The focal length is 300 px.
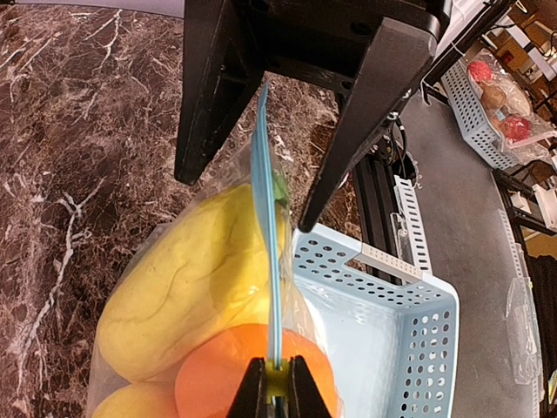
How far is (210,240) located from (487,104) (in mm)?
718

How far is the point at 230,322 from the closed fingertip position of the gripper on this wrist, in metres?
0.037

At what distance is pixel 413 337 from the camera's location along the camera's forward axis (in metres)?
0.298

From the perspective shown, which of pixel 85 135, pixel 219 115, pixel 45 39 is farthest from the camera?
pixel 45 39

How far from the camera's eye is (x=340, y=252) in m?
0.255

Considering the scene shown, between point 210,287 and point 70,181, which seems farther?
point 70,181

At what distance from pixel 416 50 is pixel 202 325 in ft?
0.435

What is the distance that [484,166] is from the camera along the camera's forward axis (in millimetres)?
626

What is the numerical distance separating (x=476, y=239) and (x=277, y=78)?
46.5cm

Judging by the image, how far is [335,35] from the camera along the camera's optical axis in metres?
0.098

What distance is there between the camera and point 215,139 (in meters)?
0.117

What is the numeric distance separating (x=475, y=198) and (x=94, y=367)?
691mm

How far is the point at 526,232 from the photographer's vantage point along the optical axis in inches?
23.87

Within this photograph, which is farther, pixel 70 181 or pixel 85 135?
pixel 85 135

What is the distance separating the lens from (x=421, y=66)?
0.078 m

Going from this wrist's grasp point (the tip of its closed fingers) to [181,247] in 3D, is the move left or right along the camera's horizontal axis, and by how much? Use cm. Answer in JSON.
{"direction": "left", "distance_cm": 3.9}

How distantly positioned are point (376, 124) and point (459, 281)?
0.438 metres

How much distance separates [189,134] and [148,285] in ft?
0.209

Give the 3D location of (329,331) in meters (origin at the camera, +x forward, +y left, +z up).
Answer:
(0.292, -0.061, -0.127)

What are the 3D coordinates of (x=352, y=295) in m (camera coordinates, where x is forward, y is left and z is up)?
(0.316, -0.090, -0.095)

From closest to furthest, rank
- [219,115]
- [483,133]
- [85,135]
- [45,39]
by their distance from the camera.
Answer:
[219,115] → [85,135] → [45,39] → [483,133]

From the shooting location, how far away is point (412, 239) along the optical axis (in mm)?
399

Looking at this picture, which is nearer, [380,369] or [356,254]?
[356,254]

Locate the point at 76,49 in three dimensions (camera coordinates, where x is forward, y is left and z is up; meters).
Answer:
(0.334, 0.290, 0.239)

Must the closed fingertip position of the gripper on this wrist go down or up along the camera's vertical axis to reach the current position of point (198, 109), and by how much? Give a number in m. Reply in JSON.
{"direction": "up", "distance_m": 0.090}

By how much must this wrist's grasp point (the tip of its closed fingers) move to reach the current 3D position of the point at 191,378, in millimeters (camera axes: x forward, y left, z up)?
(24, 38, -21)

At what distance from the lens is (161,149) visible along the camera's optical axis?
1.041ft
